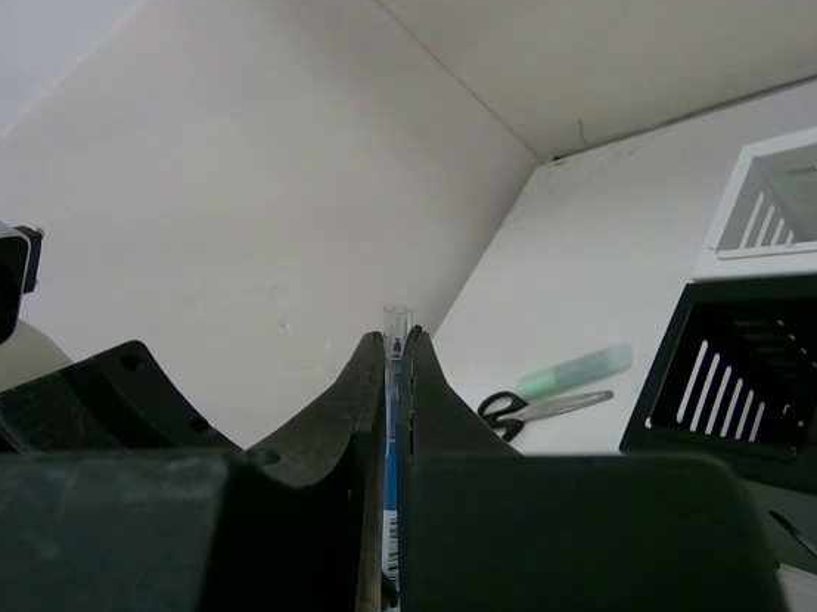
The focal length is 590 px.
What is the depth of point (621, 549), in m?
0.030
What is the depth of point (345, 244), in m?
0.804
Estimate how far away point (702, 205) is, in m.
0.566
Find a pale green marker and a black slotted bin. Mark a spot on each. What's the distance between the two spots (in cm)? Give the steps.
Pale green marker: at (584, 369), depth ≈ 52.4 cm
Black slotted bin: at (767, 379), depth ≈ 33.3 cm
Gap in the image plane ≈ 5.9 cm
Depth gap = 52.4 - 33.3 = 19.1 cm
Total distance = √(gap in the image plane² + depth gap²) = √(5.9² + 19.1²) = 20.0 cm
